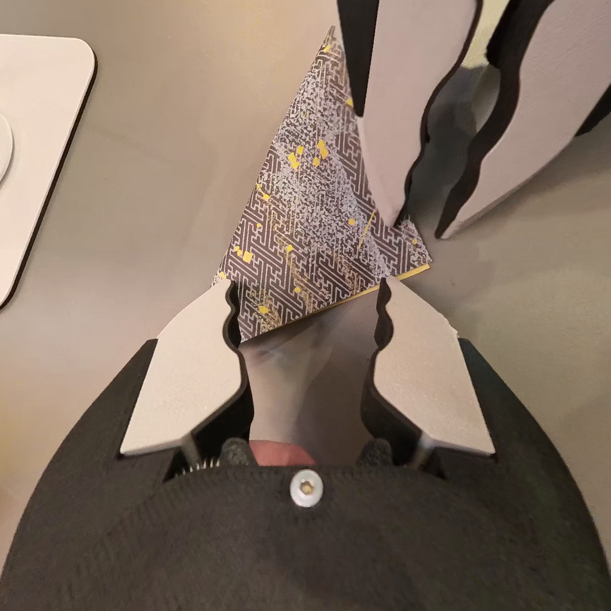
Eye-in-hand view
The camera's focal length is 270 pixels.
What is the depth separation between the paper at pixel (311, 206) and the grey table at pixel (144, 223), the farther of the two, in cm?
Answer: 3.1 centimeters
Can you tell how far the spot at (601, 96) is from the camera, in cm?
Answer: 7.7 centimeters
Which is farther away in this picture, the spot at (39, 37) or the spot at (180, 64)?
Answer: The spot at (39, 37)
